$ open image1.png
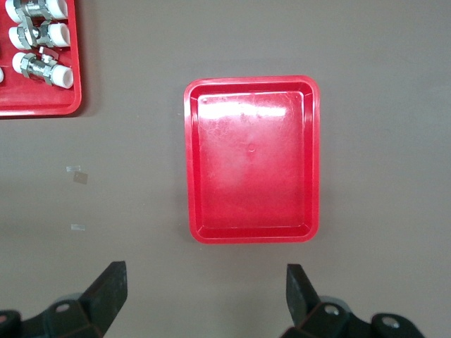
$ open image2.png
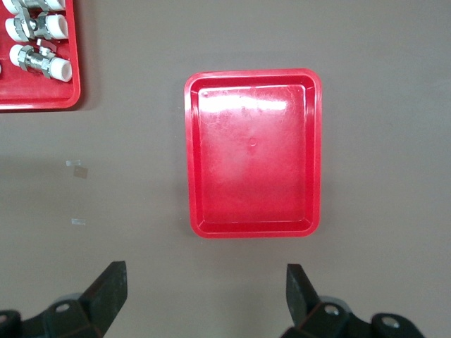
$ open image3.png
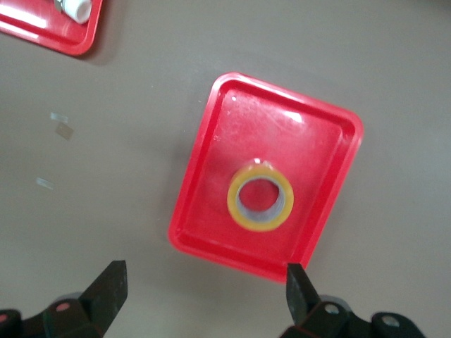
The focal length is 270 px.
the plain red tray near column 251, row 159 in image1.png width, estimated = 263 millimeters.
